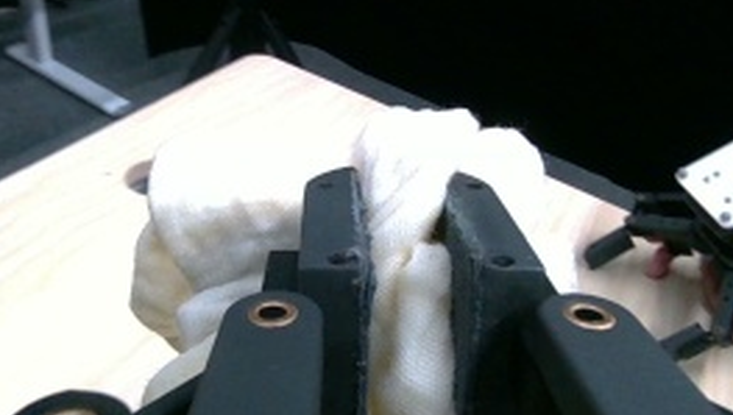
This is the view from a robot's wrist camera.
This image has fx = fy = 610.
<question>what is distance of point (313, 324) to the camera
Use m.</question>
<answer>Approx. 0.071 m</answer>
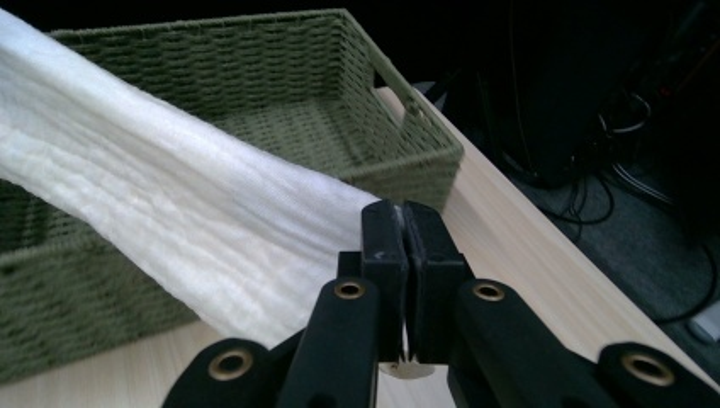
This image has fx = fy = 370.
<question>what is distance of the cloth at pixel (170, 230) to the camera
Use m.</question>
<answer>Approx. 0.130 m</answer>
